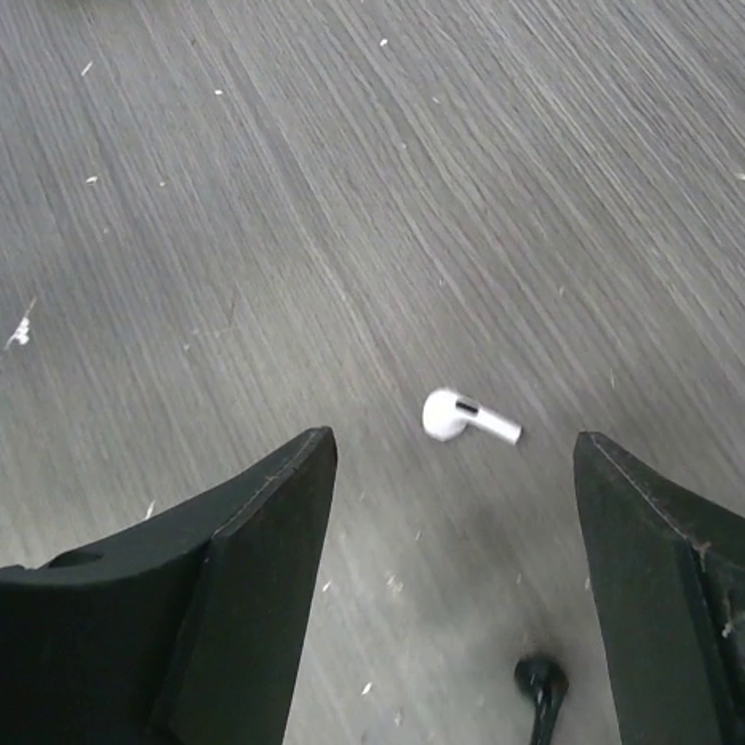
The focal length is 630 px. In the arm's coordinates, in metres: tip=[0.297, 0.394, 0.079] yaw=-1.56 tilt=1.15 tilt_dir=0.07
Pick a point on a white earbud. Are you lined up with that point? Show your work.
White earbud: at (450, 410)
Spot straight below the gripper: (482, 472)
Gap right in the image ≈ -0.009 m
Gap up in the image ≈ 0.019 m
Image right, in the arm's axes = (cos(yaw), sin(yaw)) = (cos(-1.56), sin(-1.56)) = (0.011, -1.000)
Image up, in the arm's axes = (-sin(yaw), cos(yaw)) = (1.000, 0.011)
Move = gap right * image right + gap up * image up = -0.009 * (0.011, -1.000) + 0.019 * (1.000, 0.011) = (0.019, 0.009) m
Target = tip + move = (0.297, 0.394) + (0.019, 0.009) = (0.316, 0.403) m
Length of the move = sqrt(0.019^2 + 0.009^2) = 0.021 m
Lined up (within 0.02 m)? 0.021 >= 0.02, so no
